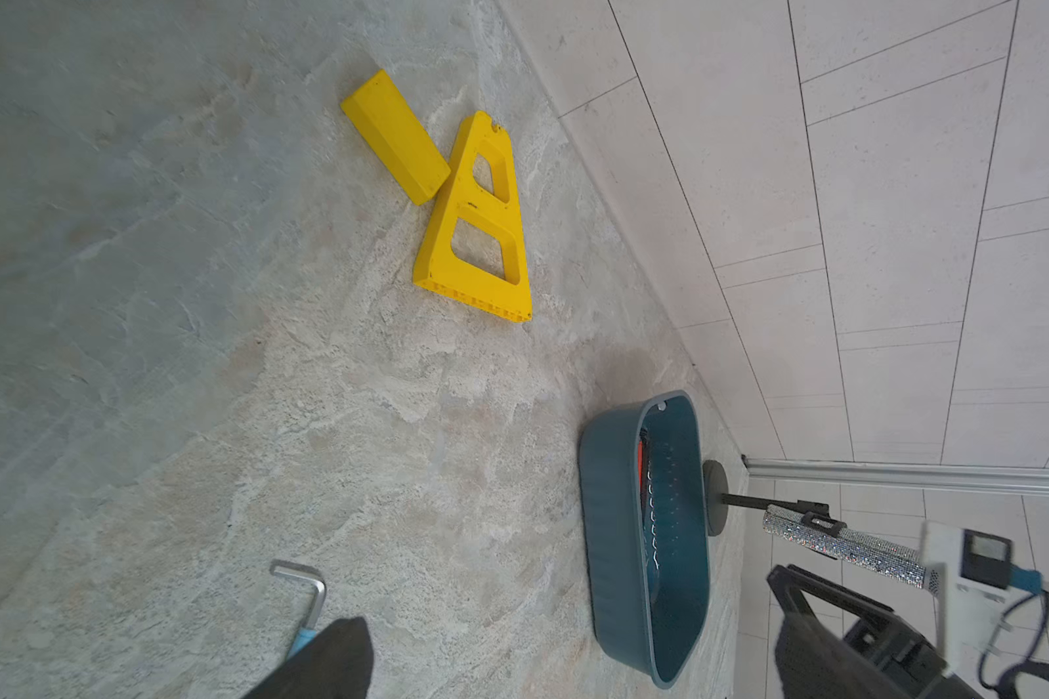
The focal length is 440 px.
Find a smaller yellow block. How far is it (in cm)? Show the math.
Location: (378, 109)
Edges: (377, 155), (420, 123)
Span in pixels = √((420 − 377)² + (155 − 123)²) = 54 px
True span ≈ 3.1 cm
Depth = focal length × true span / span in pixels = 440 × 3.1 / 54 = 25.3 cm
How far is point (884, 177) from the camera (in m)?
0.402
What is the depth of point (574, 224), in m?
0.416
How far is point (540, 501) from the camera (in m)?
0.353
